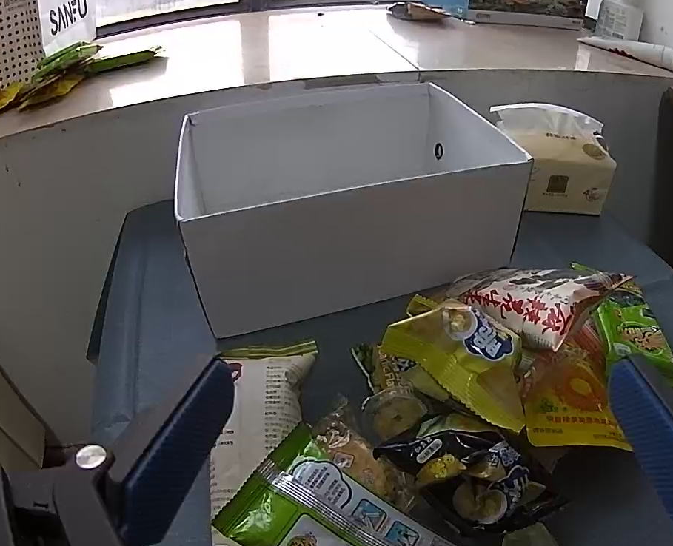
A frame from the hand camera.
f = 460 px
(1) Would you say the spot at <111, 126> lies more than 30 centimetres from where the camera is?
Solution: yes
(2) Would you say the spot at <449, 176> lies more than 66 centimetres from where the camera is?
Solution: no
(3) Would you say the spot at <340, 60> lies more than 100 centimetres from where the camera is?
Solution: no
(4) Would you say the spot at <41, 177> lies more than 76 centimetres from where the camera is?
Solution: no
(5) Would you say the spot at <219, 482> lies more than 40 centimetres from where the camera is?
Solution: no
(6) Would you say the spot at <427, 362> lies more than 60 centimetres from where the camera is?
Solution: no
